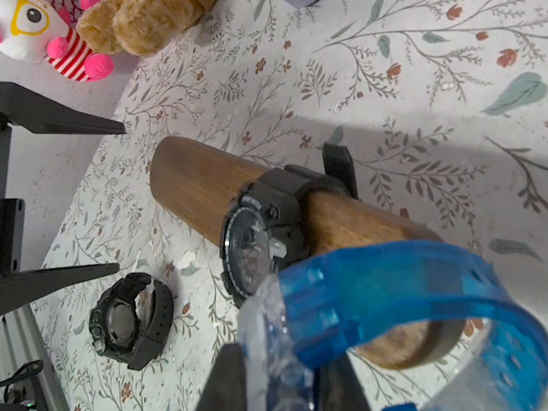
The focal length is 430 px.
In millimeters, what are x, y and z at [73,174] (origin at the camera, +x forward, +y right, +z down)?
(773, -361, -57)

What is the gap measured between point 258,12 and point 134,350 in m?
0.345

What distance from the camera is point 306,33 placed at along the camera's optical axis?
1.264 feet

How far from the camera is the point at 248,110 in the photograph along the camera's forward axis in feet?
1.374

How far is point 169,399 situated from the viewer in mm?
372

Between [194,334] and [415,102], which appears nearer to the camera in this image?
[415,102]

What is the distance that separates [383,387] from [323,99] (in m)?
0.197

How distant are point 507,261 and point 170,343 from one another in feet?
0.939

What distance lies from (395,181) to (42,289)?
23.4cm

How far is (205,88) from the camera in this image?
1.656 feet

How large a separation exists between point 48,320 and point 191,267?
0.328 m

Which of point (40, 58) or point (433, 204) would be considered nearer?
point (433, 204)

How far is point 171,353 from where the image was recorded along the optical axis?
39.0 cm

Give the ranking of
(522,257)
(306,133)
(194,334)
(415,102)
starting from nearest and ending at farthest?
(522,257) < (415,102) < (306,133) < (194,334)

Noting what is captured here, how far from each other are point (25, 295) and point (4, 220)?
6.0cm

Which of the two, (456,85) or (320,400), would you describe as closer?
(320,400)

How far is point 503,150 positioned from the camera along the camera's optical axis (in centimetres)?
22.3

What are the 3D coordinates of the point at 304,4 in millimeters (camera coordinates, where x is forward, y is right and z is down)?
(383, 29, -180)

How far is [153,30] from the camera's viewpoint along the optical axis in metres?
0.477

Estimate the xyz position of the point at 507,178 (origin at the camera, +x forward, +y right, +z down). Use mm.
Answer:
(218, 121, -14)

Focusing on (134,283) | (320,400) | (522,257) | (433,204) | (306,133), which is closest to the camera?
(320,400)

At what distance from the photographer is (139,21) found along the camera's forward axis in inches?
18.24

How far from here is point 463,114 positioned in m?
0.245
